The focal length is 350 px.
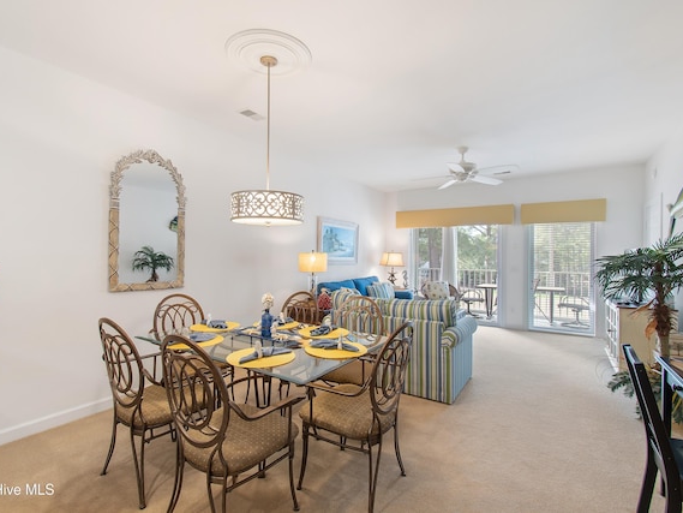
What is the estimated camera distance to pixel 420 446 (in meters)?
2.50

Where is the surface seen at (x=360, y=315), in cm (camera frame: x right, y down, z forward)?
(19, 60, 356)

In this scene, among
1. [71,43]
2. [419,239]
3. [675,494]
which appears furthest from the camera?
[419,239]

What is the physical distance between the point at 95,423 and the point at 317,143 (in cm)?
361

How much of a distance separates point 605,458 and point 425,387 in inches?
53.1

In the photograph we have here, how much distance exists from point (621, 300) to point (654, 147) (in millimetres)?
2098

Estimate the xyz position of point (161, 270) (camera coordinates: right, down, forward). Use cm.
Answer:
(-174, 14, 331)

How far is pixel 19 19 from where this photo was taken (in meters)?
2.08

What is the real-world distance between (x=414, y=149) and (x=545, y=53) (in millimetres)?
2235

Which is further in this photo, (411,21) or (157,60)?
(157,60)

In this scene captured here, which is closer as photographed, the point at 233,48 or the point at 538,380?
the point at 233,48

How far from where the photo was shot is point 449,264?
725 cm

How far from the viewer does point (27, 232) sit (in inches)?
97.2

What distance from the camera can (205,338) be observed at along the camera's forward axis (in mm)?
2460

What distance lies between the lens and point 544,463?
235 cm

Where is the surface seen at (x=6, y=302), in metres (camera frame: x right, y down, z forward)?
(-2.36, 0.32, 2.38)

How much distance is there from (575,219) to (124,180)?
6462 mm

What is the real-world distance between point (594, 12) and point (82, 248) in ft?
12.7

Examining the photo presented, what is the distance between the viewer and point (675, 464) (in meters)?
1.34

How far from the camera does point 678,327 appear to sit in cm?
361

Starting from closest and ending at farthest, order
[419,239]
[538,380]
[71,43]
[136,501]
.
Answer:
[136,501] → [71,43] → [538,380] → [419,239]

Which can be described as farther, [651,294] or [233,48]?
[651,294]

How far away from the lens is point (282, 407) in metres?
1.70
